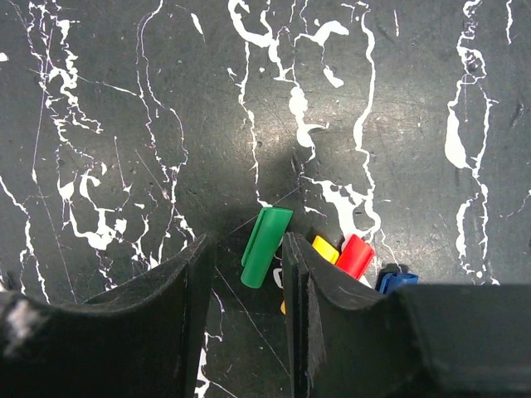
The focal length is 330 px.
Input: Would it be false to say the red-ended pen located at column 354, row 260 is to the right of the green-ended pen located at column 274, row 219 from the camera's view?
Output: no
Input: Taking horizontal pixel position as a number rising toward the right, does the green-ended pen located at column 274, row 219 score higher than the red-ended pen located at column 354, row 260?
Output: no
